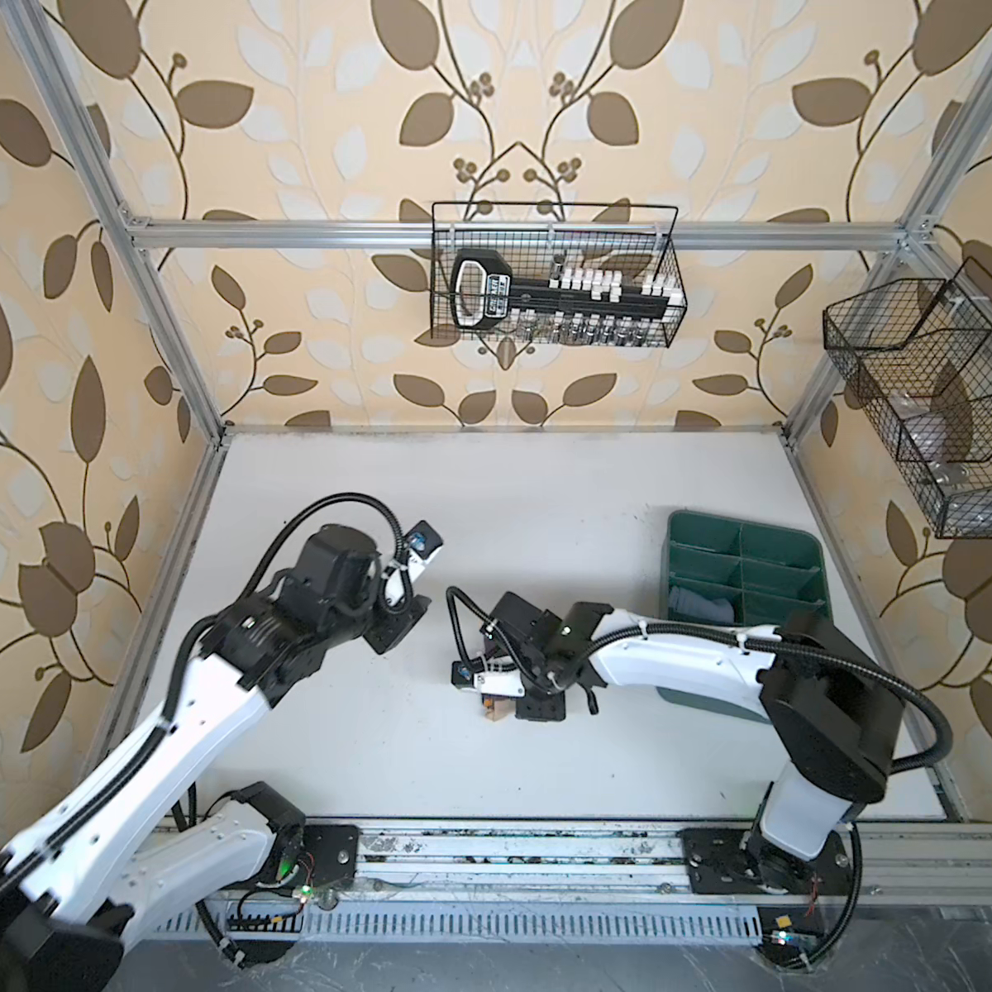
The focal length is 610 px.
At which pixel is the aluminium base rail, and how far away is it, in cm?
(930, 879), 74.8 cm
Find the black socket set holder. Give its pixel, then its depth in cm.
(572, 302), 84.3 cm
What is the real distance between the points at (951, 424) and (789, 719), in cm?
59.9
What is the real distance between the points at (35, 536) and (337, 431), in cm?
57.5
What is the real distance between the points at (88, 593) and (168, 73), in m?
0.711
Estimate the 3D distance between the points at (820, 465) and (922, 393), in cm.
37.5
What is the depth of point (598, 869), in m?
0.751
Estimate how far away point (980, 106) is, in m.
0.785
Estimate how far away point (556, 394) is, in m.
1.197
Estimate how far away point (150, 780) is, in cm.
43.0
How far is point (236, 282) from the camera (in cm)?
101.6
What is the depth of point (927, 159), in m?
0.862
